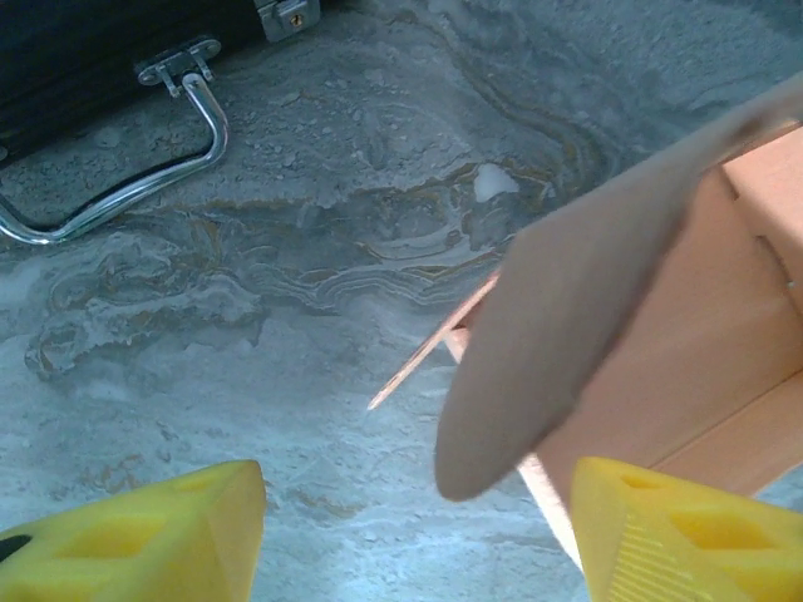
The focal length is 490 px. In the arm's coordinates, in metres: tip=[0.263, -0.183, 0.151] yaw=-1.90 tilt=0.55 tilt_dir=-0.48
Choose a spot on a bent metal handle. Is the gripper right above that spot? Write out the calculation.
Bent metal handle: pixel (104, 207)
Going straight down, the gripper lands at: (387, 406)
Error right in the picture ≈ -0.124 m
Error up in the picture ≈ 0.088 m
Picture right, in the arm's axes = (cos(yaw), sin(yaw)) = (cos(-1.90), sin(-1.90)) = (-0.323, -0.946)
Picture up, in the arm's axes = (-sin(yaw), cos(yaw)) = (0.946, -0.323)
Move = error right × picture right + error up × picture up = -0.124 × (-0.323, -0.946) + 0.088 × (0.946, -0.323) = (0.123, 0.089) m
New position = tip + move = (0.263, -0.183) + (0.123, 0.089) = (0.386, -0.094) m
Distance to move = √(0.123² + 0.089²) = 0.152 m
Lined up (within 0.02 m)? 0.152 ≥ 0.02, so no
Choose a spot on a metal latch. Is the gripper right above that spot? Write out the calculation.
Metal latch: pixel (285, 18)
Going straight down, the gripper lands at: (387, 406)
Error right in the picture ≈ -0.044 m
Error up in the picture ≈ 0.163 m
Picture right, in the arm's axes = (cos(yaw), sin(yaw)) = (cos(-1.90), sin(-1.90)) = (-0.323, -0.946)
Picture up, in the arm's axes = (-sin(yaw), cos(yaw)) = (0.946, -0.323)
Move = error right × picture right + error up × picture up = -0.044 × (-0.323, -0.946) + 0.163 × (0.946, -0.323) = (0.168, -0.011) m
New position = tip + move = (0.263, -0.183) + (0.168, -0.011) = (0.431, -0.194) m
Distance to move = √(0.168² + (-0.011)²) = 0.168 m
Lined up (within 0.02 m)? 0.168 ≥ 0.02, so no
